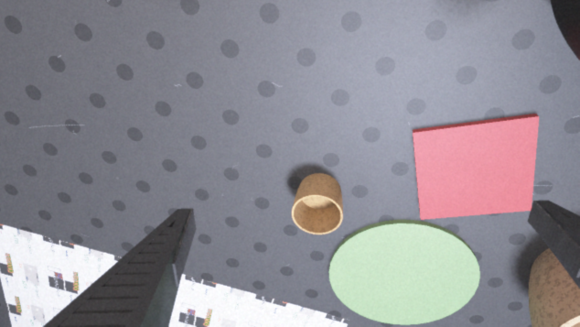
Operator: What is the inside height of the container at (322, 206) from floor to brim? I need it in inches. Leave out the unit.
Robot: 0.8
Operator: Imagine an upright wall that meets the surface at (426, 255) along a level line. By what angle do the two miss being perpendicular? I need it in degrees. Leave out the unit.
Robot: 0
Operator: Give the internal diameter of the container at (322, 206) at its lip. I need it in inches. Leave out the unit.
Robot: 1.1
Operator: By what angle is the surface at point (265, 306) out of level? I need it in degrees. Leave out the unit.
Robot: 0
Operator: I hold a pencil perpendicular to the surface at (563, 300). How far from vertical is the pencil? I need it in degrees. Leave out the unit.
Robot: 86
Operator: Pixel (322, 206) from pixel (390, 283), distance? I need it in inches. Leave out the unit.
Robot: 3.2
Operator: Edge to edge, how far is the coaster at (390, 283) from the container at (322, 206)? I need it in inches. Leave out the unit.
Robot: 1.0
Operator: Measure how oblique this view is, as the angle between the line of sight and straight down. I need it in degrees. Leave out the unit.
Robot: 35
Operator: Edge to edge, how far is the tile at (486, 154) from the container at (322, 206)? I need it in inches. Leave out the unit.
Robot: 1.8
